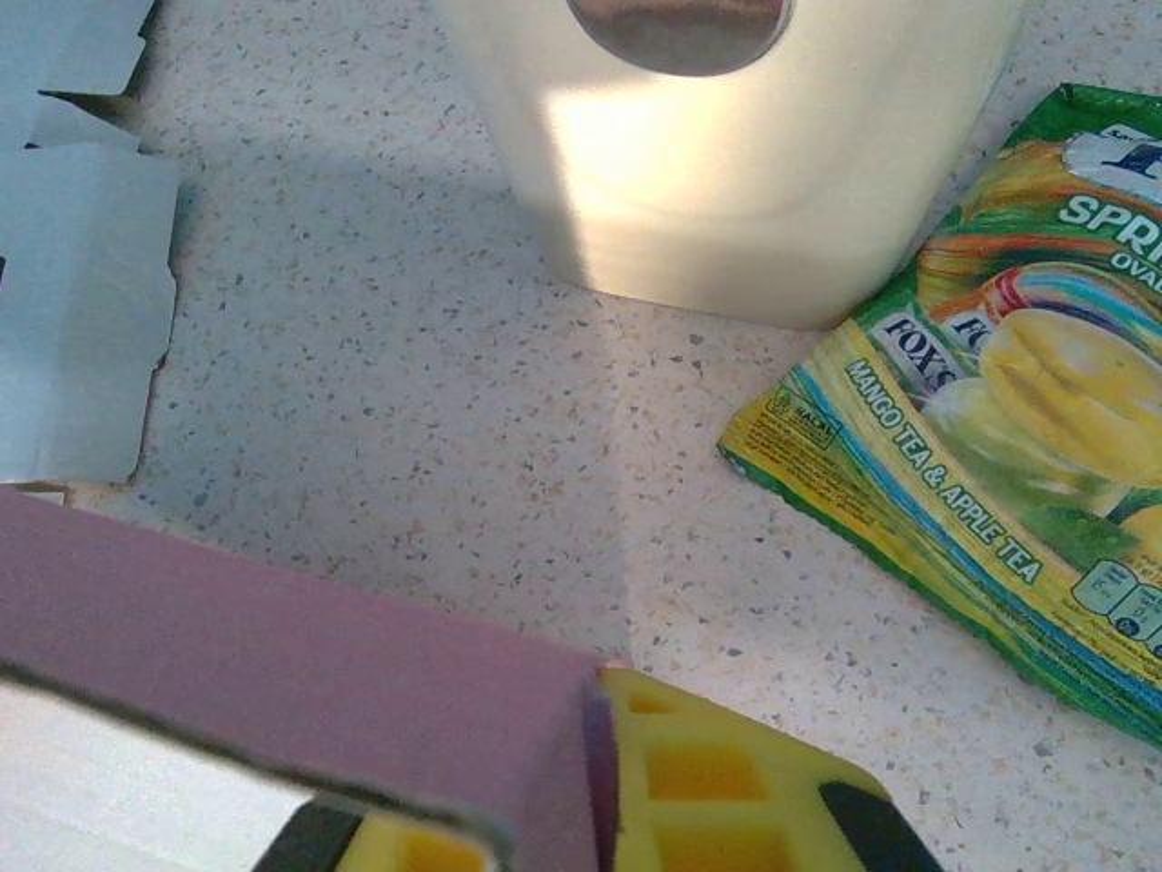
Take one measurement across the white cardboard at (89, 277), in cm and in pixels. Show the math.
True span ≈ 12.5 cm
Endpoints: (89, 144), (89, 480)
Apparent span = 480 - 144 = 336 px
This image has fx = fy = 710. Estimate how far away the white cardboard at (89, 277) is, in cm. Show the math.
Depth = focal length * true span / apparent span = 710 * 12.5 / 336 = 26.4 cm
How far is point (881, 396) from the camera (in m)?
0.19
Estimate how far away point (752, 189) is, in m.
0.17
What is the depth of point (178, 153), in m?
0.29
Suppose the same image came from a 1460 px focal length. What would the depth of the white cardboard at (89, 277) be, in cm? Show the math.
Depth = focal length * true span / apparent span = 1460 * 12.5 / 336 = 54.3 cm
